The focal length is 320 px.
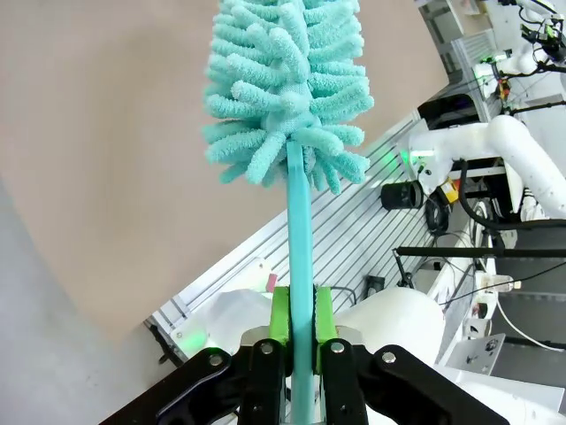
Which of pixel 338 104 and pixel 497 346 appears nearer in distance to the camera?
pixel 338 104

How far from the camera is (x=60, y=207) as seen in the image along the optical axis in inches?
12.50

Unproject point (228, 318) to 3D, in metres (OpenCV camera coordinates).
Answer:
(-0.100, 0.182, 0.556)

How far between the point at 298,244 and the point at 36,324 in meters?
1.330

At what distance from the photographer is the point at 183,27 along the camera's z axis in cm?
40.9

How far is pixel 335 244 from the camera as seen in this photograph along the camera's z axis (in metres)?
0.783

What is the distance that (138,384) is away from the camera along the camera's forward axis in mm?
1182

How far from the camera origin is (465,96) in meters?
2.077

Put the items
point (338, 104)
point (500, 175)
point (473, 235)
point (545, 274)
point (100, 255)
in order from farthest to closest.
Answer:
1. point (545, 274)
2. point (500, 175)
3. point (473, 235)
4. point (100, 255)
5. point (338, 104)

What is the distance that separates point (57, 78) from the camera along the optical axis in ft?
1.004

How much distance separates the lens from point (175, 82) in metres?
0.405

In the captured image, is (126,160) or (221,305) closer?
(126,160)

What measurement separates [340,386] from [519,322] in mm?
3110

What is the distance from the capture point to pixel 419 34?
843 millimetres

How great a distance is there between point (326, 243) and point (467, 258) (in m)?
0.643

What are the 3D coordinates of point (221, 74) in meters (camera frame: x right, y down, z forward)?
(-0.029, -0.066, 0.137)

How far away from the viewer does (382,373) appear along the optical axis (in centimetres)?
9.2

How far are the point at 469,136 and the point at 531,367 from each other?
2.367 m

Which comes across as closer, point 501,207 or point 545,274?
point 501,207

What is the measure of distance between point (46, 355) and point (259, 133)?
4.466ft

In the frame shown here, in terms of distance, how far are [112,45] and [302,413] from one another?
458 mm

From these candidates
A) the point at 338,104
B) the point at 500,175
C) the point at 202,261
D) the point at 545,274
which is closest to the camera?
the point at 338,104

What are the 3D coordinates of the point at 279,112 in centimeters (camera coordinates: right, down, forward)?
(-0.2, -4.4, 12.9)
